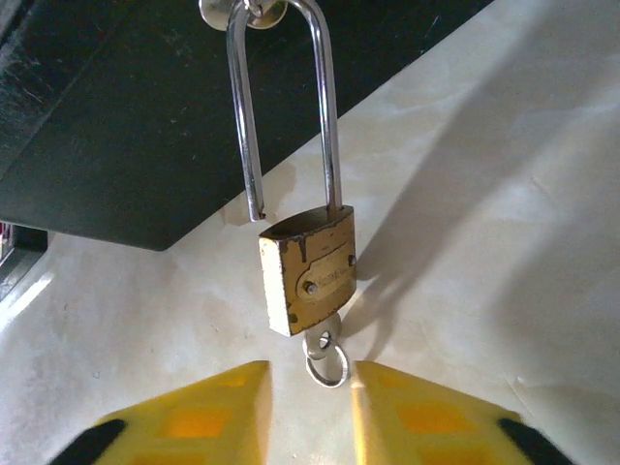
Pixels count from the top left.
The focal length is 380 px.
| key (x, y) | [323, 351] |
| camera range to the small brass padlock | 0.092 m |
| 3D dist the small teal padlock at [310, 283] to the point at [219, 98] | Not in frame |
